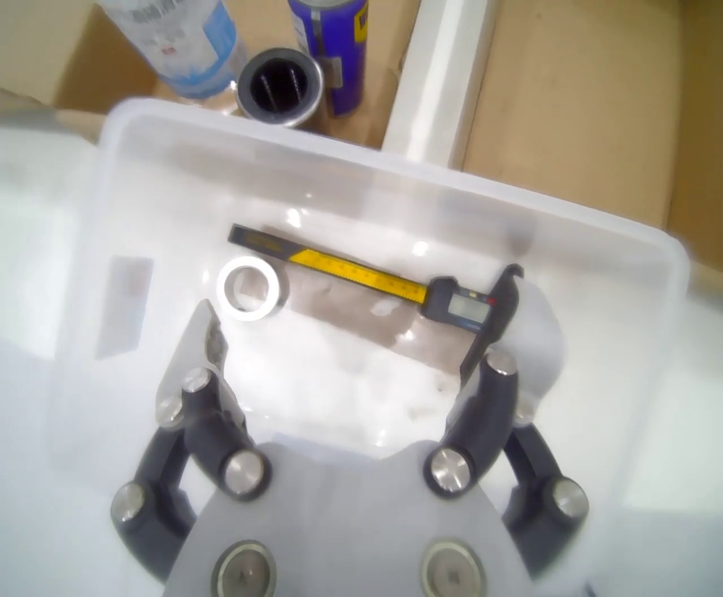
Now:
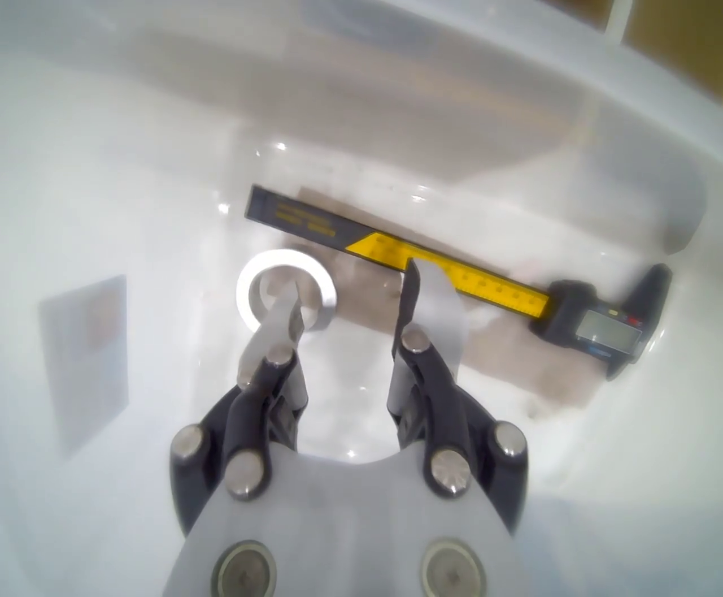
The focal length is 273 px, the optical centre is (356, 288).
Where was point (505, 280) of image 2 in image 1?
[396, 278]
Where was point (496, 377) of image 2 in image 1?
[406, 355]
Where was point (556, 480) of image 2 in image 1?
hidden
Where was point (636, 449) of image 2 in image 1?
[552, 430]
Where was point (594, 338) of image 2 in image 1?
[463, 315]
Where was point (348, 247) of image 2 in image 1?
[290, 258]
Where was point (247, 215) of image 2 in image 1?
[229, 240]
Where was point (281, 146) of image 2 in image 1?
[252, 201]
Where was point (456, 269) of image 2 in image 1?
[360, 271]
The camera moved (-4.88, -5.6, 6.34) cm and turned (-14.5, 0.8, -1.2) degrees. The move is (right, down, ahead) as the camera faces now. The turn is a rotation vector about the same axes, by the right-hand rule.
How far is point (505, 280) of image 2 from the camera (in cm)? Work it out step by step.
Same point in image 1: (396, 278)
Lens distortion: small
With the camera's turn undone = (396, 278) rotated by (14.5, -0.8, 1.2) degrees = (395, 208)
Parallax in x = 395 - 505 = -110 px
Pixels from centre = 395 - 356 = 39 px
Depth = (focal length * move right - pixels from centre * move ahead) / parallax = (273 * (-4.88) - 39 * 6.34) / (-110) = (-1332.24 - 247.26) / (-110) = -1579.5 / (-110) = 14.4 cm
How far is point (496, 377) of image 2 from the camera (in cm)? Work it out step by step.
Same point in image 1: (406, 355)
Lens distortion: small
With the camera's turn undone = (406, 355) rotated by (14.5, -0.8, 1.2) degrees = (400, 285)
Parallax in x = 400 - 496 = -96 px
Pixels from centre = 400 - 356 = 44 px
Depth = (focal length * move right - pixels from centre * move ahead) / parallax = (273 * (-4.88) - 44 * 6.34) / (-96) = (-1332.24 - 278.96) / (-96) = -1611.2 / (-96) = 16.8 cm
